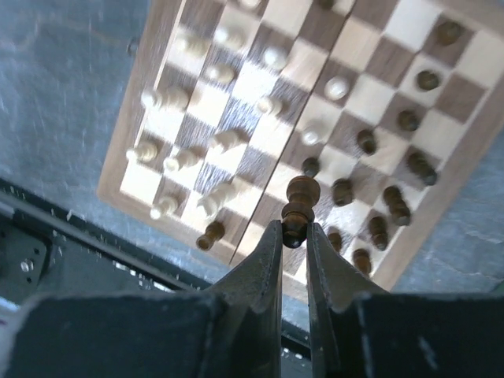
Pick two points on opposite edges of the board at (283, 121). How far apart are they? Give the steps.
True span ≈ 30.0 cm
Edge pixels: (125, 98), (485, 152)
Span in the image = sqrt((485 - 125)^2 + (152 - 98)^2) = 364 px
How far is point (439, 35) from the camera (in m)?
0.246
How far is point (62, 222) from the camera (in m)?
0.368
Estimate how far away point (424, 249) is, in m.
0.321
